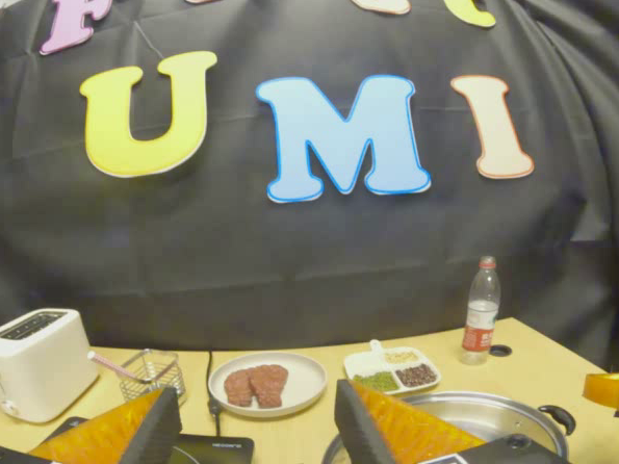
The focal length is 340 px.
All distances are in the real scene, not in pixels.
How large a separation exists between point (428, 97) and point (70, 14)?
1104 millimetres

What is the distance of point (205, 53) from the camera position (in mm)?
681

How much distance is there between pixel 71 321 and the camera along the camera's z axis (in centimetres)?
49.1

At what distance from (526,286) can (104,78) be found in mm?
1283

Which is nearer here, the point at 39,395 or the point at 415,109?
the point at 39,395

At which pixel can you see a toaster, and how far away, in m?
[32,364], 0.354 m

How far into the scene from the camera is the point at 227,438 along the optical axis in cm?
34.7

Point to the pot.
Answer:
[468,420]

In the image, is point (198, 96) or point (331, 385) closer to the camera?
point (331, 385)

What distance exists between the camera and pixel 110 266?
679 millimetres

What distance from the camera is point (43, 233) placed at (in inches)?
25.23

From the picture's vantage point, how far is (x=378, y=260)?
729 mm

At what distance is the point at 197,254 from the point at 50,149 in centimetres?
50.6

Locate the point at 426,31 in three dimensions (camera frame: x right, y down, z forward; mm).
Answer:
(344, -600, 702)

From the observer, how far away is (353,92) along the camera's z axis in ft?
2.351

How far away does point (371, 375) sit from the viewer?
560 mm

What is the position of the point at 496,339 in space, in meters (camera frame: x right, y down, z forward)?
(0.450, 0.272, 0.652)

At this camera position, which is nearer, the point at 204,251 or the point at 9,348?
the point at 9,348

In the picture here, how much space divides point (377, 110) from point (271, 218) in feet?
1.228
